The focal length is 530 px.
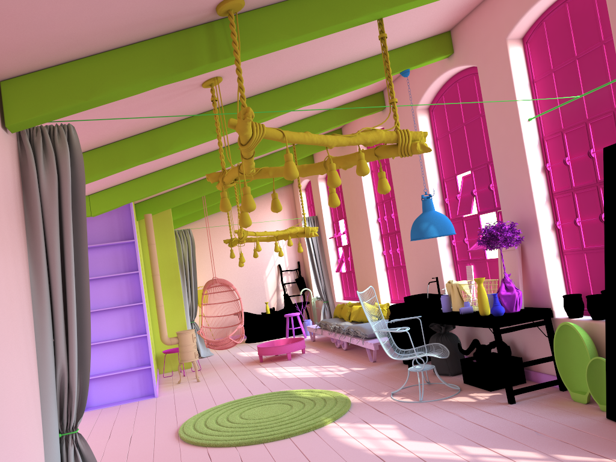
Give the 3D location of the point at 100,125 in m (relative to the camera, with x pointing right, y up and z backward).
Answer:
(-1.81, 0.97, -4.65)

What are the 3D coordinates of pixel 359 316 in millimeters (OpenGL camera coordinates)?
(900, -1393, -9338)

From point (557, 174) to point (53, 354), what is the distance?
475cm

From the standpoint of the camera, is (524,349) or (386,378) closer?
(524,349)

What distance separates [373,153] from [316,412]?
9.61 feet

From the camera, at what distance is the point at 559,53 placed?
5111mm

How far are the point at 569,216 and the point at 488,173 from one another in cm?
135

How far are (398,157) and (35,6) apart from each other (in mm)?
6156

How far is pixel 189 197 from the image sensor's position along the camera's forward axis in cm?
942

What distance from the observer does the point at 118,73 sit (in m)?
3.37

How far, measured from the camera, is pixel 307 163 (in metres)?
12.2

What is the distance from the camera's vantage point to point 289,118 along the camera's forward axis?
7562 mm

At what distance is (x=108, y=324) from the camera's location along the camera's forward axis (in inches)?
313

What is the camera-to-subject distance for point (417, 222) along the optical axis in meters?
6.09

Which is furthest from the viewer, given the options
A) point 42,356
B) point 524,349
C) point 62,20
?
point 524,349

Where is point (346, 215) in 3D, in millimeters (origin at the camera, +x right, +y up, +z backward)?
(773, 440, -10627)

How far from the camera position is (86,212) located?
705cm

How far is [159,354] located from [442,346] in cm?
565

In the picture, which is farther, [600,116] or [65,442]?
[600,116]

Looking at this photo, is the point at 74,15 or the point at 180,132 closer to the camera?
the point at 74,15

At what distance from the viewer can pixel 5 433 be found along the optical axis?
2.52 m

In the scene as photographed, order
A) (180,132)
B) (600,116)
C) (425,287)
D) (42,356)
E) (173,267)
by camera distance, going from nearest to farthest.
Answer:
(42,356) < (600,116) < (180,132) < (425,287) < (173,267)

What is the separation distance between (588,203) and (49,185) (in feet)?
15.0
